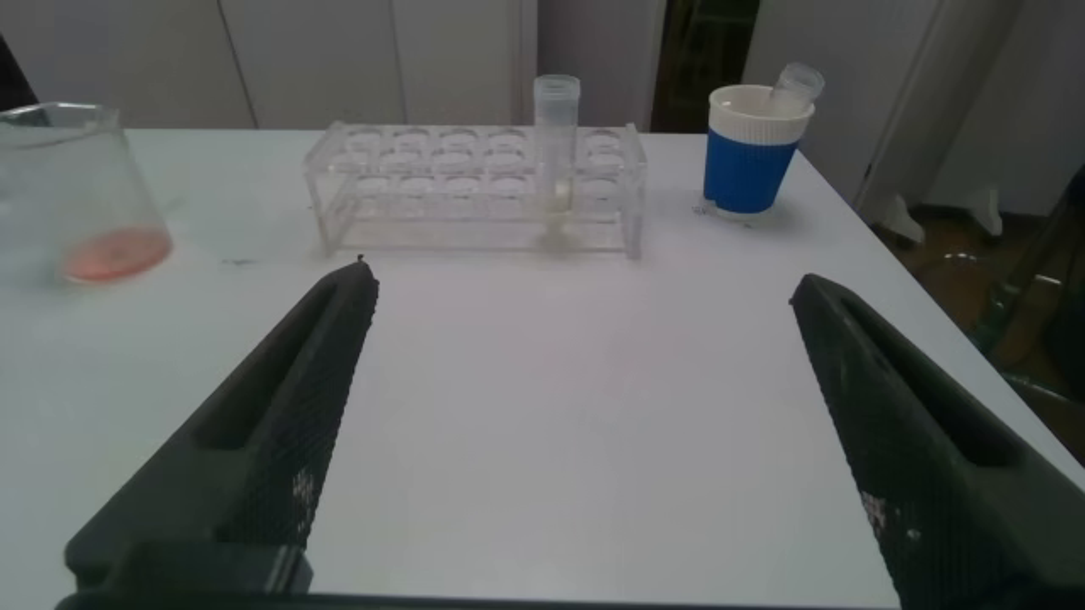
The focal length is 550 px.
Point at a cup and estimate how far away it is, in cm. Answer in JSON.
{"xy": [755, 126], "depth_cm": 40.1}
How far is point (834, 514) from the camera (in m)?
0.255
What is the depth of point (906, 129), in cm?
146.3
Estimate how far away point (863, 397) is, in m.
0.094
